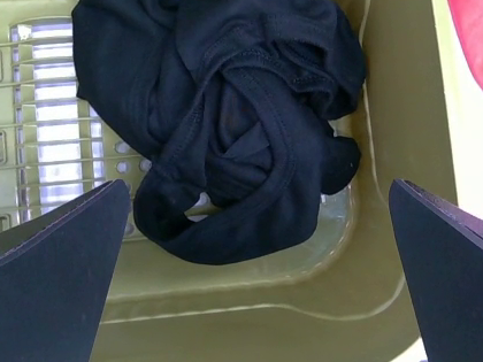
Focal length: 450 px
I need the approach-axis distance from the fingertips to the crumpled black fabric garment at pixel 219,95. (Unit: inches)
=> Roughly 4.7 inches
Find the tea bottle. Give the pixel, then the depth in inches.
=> I can't see the tea bottle here.
